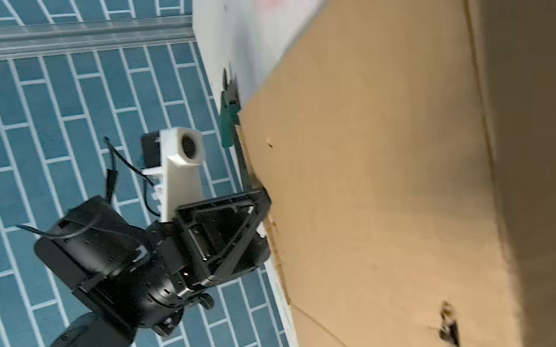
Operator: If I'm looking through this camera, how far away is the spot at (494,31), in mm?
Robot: about 79 millimeters
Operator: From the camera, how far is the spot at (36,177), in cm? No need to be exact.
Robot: about 76 centimeters
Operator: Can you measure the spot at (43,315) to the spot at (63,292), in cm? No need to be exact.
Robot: about 4 centimeters
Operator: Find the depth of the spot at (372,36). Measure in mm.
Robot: about 123 millimeters
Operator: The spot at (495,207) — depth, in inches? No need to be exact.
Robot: about 3 inches
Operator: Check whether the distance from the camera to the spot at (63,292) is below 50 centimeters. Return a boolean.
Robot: false
